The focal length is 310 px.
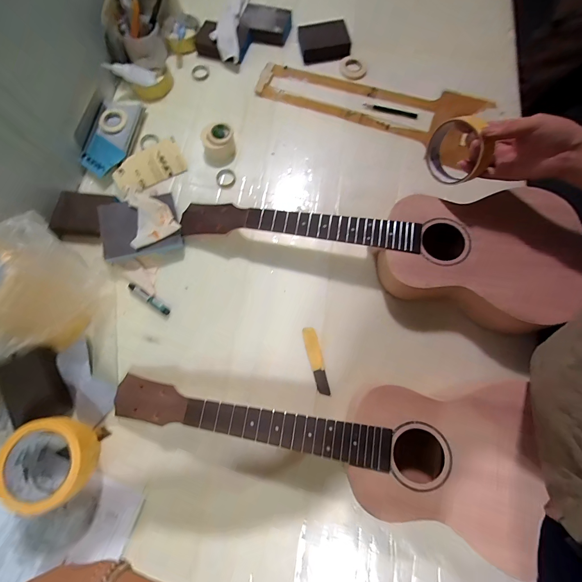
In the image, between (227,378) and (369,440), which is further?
(227,378)

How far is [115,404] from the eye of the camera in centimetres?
43.8

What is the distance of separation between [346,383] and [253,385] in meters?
0.137

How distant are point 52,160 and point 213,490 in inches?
22.15

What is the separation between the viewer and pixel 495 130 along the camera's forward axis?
360 millimetres

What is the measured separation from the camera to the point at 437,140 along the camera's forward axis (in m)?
0.430

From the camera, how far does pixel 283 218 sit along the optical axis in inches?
18.44

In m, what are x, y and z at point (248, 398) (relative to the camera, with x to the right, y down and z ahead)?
(-0.062, 0.156, 0.445)

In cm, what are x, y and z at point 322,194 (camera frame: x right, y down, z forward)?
(5.6, -17.0, 54.1)

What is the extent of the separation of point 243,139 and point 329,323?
37.7cm

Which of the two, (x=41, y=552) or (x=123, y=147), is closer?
(x=41, y=552)

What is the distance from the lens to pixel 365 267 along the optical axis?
49.7 centimetres

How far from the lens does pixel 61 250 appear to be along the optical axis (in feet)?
1.345

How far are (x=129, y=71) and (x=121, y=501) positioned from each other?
2.385 ft

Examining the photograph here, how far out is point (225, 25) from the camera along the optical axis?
23.42 inches

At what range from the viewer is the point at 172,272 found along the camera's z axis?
19.71 inches

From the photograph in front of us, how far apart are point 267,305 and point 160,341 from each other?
17.3 cm

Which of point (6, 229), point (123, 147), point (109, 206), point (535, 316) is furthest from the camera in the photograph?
point (123, 147)

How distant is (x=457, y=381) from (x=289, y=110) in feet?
1.783

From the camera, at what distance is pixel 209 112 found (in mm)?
591

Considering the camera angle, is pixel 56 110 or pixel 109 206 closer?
pixel 109 206

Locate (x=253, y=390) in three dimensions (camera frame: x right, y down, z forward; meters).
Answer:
(-0.054, 0.146, 0.448)

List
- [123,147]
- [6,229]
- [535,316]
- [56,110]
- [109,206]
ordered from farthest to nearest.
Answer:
[56,110] → [123,147] → [109,206] → [535,316] → [6,229]
